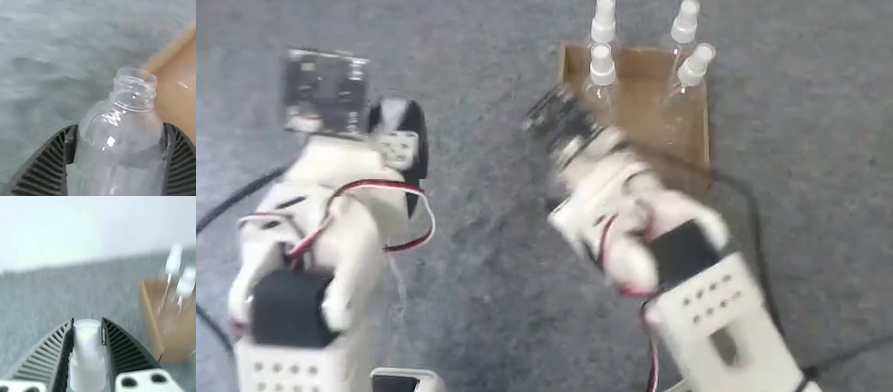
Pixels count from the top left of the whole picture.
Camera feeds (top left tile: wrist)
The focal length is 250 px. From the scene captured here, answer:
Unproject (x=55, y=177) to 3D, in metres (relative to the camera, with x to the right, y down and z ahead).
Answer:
(-0.016, 0.030, 0.099)

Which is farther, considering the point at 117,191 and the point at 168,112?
the point at 168,112

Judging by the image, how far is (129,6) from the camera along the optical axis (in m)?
0.296

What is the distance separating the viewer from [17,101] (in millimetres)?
257

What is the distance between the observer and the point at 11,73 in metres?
0.262

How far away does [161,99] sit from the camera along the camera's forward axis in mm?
284

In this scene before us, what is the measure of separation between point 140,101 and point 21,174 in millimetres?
64

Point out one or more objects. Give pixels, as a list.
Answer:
- uncapped clear bottle (133, 92)

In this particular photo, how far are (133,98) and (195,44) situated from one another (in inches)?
8.87

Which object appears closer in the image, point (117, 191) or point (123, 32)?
point (117, 191)

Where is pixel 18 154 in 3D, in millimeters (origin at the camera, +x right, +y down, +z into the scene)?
(-74, 53, 246)

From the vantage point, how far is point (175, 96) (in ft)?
0.941

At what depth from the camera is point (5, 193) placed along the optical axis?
0.090 m

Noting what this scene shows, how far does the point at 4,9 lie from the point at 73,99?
0.121m

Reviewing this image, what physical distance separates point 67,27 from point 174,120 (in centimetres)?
15.9

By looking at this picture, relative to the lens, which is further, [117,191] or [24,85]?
[24,85]

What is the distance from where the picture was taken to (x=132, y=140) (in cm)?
12.3

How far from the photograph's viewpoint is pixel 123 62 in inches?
10.90
